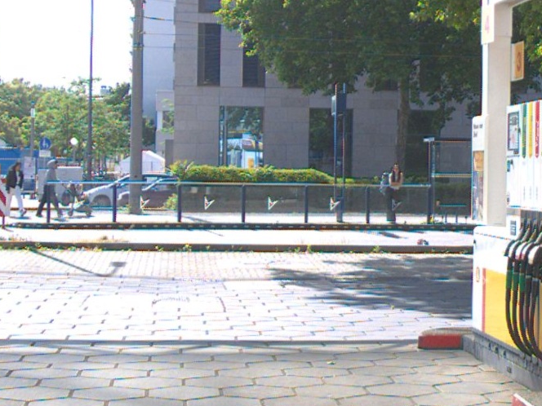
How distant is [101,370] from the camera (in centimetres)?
996

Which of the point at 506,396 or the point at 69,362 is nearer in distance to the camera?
the point at 506,396

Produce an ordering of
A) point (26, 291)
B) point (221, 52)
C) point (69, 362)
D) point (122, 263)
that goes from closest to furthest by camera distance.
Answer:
point (69, 362)
point (26, 291)
point (122, 263)
point (221, 52)

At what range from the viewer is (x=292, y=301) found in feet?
52.3

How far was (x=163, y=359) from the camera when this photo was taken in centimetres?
1076

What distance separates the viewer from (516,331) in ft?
31.4

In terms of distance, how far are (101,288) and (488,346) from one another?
8.07m

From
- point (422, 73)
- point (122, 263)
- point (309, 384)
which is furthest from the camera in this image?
point (422, 73)

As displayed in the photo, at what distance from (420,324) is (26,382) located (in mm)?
5021

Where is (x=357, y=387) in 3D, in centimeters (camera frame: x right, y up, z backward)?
(61, -123, -920)

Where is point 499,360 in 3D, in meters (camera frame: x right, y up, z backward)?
(1.74, -1.14, -9.95)

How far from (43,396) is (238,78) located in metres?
65.6

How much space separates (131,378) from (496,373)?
267cm

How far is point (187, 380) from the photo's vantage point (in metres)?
9.63

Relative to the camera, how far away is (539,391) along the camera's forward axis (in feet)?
27.0

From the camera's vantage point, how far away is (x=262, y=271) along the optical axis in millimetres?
20516

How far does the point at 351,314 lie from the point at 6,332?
12.7 ft

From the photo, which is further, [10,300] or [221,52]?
[221,52]

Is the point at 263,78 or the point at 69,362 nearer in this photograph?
the point at 69,362

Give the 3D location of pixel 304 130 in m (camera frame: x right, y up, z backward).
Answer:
(1.92, 3.89, -74.15)

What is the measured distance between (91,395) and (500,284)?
320 cm

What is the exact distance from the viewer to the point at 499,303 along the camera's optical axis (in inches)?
394

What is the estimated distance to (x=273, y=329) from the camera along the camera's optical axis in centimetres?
1279
